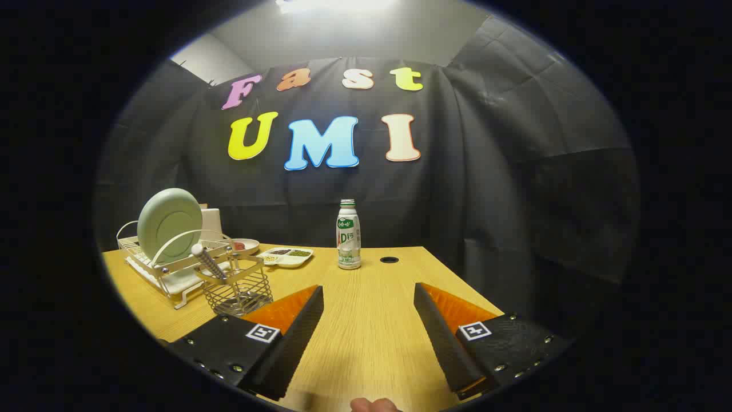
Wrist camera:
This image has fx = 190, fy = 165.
Distance of the green-and-white bottle @ [348, 235] from the lens, in inches?
Approx. 17.5 inches.
What distance is there between the wooden table @ [366, 332] and the green-and-white bottle @ [348, 235], in inches?
Approx. 11.0 inches.
Is it the wooden table @ [366, 332] or the divided white dish @ [287, 256] that's farther from the camera?
The divided white dish.
Find the distance between the surface at [422, 178] and the camera. In inches, please.
Approx. 31.2 inches.
Need the closer of the surface at [393, 249] and the surface at [425, 99] to the camera.
The surface at [393, 249].
How far does the camera sit from the surface at [361, 138], in inches?
Approx. 31.3 inches.
